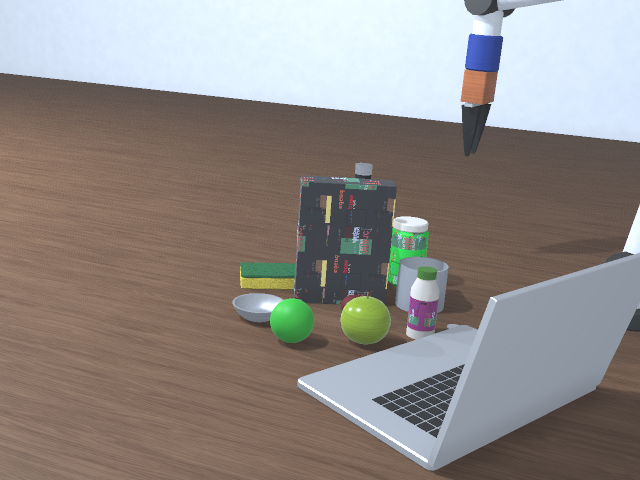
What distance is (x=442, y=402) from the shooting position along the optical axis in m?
0.939

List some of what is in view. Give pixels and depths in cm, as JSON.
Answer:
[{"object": "jar", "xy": [407, 242], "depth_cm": 135.3}, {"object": "ball", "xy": [292, 320], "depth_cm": 107.5}]

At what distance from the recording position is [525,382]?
853 millimetres

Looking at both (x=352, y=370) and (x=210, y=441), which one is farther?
(x=352, y=370)

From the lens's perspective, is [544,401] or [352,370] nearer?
[544,401]

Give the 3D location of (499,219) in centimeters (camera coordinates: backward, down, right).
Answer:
(-195.3, -5.4, 47.7)

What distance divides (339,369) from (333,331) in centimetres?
15.8

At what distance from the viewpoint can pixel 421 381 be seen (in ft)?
3.245

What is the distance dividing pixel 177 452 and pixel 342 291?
0.519m

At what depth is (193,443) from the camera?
832 mm

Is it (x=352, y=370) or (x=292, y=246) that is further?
(x=292, y=246)

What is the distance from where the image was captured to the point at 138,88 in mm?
4651

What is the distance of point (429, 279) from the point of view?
1133 mm

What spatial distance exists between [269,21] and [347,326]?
11.420ft

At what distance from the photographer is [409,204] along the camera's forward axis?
205.1 centimetres

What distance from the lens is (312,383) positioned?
0.965 metres

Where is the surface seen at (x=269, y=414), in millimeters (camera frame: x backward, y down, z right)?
(-905, 215, -62)

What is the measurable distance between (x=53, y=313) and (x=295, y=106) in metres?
3.239
